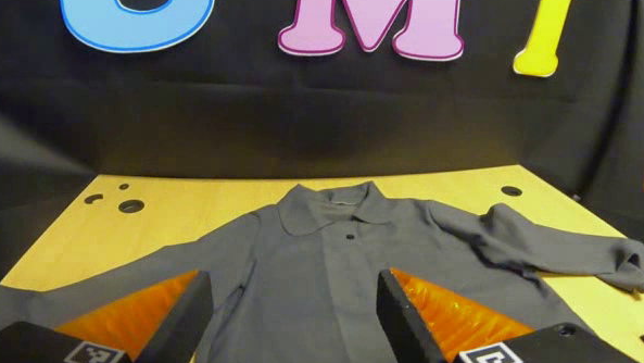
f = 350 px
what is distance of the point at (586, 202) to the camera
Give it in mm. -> 901 mm.
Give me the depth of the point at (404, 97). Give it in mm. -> 677 mm.
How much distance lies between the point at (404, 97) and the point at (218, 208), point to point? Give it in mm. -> 454 mm.
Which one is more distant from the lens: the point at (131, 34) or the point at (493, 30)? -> The point at (493, 30).
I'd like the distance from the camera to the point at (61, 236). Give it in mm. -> 522 mm.
